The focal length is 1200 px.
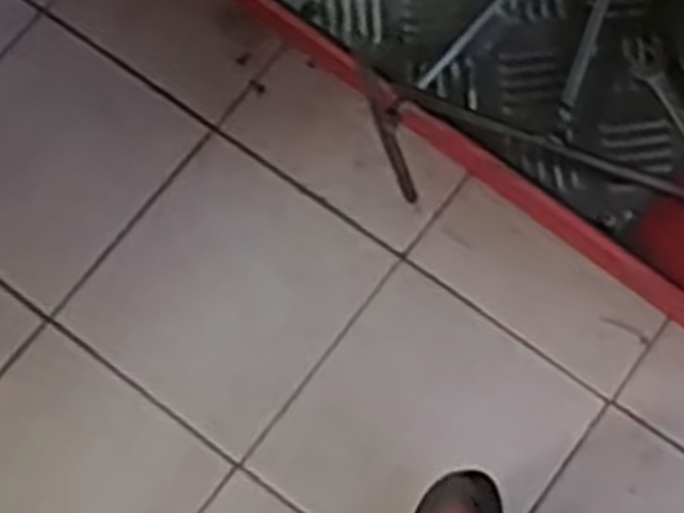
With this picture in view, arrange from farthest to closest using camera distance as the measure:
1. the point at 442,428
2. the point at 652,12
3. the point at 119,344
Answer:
the point at 119,344 → the point at 442,428 → the point at 652,12

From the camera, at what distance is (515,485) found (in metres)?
0.86

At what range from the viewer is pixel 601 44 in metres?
0.61

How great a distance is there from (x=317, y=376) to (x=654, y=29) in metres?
0.43

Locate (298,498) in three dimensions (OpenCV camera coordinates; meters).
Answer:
(-0.031, 0.180, 0.909)

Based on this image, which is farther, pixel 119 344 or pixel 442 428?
pixel 119 344

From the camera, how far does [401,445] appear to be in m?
0.90

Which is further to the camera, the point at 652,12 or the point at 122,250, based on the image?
the point at 122,250

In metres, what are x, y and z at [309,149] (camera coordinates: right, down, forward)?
(-0.024, -0.086, 0.992)

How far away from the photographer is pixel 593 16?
0.61 m

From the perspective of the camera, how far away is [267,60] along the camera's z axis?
1032 mm

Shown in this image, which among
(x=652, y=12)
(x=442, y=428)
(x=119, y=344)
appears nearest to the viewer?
(x=652, y=12)

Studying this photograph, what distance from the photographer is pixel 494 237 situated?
0.94 meters

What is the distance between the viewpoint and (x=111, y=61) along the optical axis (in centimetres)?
107.6

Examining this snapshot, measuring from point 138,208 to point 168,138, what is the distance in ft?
0.21

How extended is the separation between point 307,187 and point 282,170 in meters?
0.03

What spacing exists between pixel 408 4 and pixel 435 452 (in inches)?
14.70

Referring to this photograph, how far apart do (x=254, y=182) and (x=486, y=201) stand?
0.19 metres

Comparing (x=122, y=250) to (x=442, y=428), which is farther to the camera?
(x=122, y=250)

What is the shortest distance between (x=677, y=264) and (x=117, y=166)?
0.59 meters

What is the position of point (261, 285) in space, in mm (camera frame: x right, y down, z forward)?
(-60, 23, 968)

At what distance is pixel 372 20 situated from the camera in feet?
2.12

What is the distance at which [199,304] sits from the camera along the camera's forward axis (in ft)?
3.21
